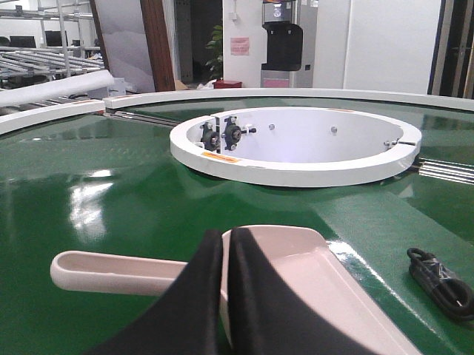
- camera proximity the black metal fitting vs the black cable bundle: black cable bundle
